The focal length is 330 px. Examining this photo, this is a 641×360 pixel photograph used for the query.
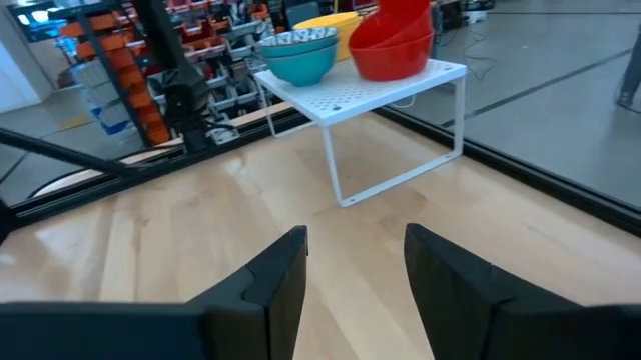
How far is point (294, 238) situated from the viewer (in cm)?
9.3

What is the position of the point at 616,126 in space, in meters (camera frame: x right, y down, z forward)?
(1.854, -0.352, 2.021)

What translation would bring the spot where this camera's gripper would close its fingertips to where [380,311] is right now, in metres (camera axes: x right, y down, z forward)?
(0.044, 0.103, 0.195)

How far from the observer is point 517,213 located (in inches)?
14.77

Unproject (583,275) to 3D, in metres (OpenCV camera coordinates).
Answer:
(0.240, 0.086, 0.295)

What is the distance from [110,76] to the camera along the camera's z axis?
2.397 metres

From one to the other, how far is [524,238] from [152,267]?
0.446 meters

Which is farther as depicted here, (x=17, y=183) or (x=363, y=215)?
(x=17, y=183)

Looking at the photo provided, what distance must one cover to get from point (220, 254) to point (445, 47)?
14.188ft

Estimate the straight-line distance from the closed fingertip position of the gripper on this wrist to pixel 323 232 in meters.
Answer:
0.308

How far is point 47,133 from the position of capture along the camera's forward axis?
3421 mm

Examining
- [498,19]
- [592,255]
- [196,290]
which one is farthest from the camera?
[498,19]

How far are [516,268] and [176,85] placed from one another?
0.579 metres

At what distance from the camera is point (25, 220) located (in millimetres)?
580

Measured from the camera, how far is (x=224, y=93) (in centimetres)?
231.1

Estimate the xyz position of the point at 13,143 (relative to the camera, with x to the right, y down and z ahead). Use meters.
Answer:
(-0.511, -0.064, 0.532)

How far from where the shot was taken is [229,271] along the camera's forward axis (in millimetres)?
387

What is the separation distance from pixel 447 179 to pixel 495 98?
267.5 centimetres

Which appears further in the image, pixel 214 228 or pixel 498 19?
pixel 498 19

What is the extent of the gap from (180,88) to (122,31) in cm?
230.2

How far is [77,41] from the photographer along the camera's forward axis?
234.0 centimetres

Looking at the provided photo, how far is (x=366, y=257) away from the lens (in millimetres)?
364

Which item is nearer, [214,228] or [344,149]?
[214,228]

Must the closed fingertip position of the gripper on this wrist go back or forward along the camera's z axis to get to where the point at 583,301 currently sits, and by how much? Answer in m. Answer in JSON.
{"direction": "forward", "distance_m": 0.166}

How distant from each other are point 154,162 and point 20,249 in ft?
0.827

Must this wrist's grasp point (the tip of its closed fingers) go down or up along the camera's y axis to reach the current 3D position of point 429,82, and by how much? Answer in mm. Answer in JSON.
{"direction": "up", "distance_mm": 147}

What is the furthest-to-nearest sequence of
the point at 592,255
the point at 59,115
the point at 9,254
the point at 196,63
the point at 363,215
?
the point at 59,115 → the point at 196,63 → the point at 9,254 → the point at 363,215 → the point at 592,255
